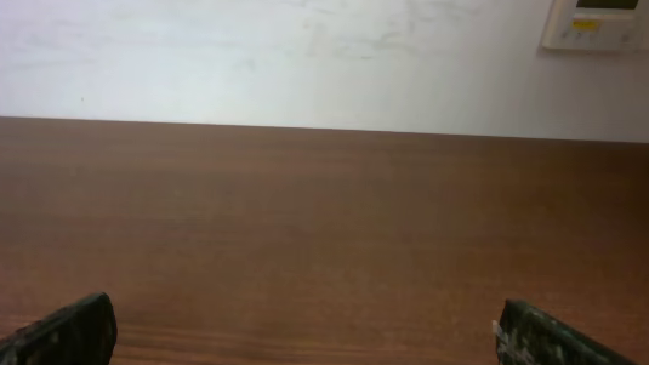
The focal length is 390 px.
Which is the more distant of the spot at pixel [61, 197] and the spot at pixel [296, 318]? Answer: spot at pixel [61, 197]
What's the depth to the spot at pixel [10, 240] in centimeters? Round it. Digits only. Answer: 36
I want to know how far the spot at pixel [182, 237] is from the camera. I need it in centimeters. Round it. Digits only. Answer: 38
If you measured from the camera, would the spot at pixel [227, 262] or the spot at pixel [332, 205] be closer? Answer: spot at pixel [227, 262]
